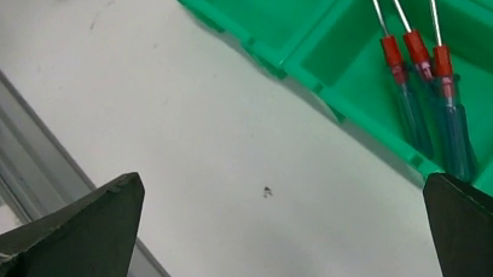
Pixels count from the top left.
The axial distance from the jaws to the similar screwdriver @ (416, 130) is 15 cm.
Compared with the fingertips, the similar screwdriver @ (416, 130) sits off to the side by 10 cm right.
